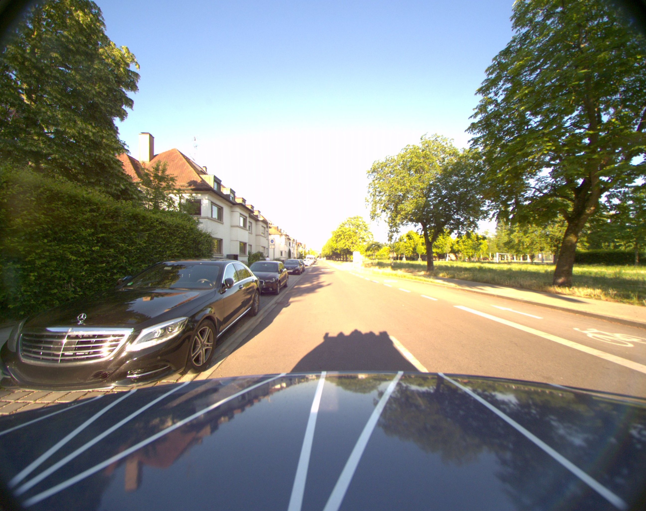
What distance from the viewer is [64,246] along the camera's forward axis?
5104mm

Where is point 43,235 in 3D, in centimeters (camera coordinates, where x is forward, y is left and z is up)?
(463, 573, 47)

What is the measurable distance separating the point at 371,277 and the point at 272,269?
9657mm

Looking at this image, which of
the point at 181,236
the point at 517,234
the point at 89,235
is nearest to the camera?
the point at 89,235

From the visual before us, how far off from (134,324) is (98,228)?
489 centimetres

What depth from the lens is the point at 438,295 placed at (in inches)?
368

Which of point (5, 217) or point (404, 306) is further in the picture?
point (404, 306)

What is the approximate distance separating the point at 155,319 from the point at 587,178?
10.9 m

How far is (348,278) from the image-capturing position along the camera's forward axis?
1791 cm

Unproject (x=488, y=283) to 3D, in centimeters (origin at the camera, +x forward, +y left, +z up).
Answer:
(1135, -823, -125)

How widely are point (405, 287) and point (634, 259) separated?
3856 cm

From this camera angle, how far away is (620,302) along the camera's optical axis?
6.61 meters

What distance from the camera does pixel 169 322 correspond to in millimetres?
2700

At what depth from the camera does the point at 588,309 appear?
20.1 feet

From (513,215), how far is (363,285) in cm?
755

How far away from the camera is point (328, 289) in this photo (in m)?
12.0

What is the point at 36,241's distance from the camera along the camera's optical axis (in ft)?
15.1

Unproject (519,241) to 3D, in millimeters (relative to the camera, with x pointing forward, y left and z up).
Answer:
(33752, -29065, 2437)

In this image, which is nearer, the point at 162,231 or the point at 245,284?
the point at 245,284

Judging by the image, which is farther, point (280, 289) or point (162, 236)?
point (280, 289)

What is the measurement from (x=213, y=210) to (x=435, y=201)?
20447 millimetres

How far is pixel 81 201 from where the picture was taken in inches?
216

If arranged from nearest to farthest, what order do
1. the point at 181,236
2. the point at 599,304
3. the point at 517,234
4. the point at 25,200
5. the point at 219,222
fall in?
1. the point at 25,200
2. the point at 599,304
3. the point at 181,236
4. the point at 219,222
5. the point at 517,234
